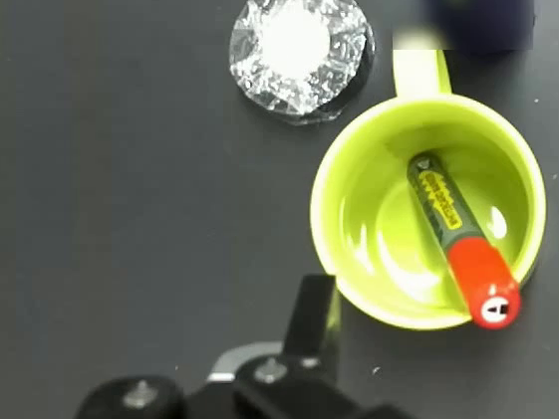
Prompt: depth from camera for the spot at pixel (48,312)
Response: 42.5 centimeters.

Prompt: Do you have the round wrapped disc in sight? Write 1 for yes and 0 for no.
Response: 1

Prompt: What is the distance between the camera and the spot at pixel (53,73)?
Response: 44.2 centimeters.

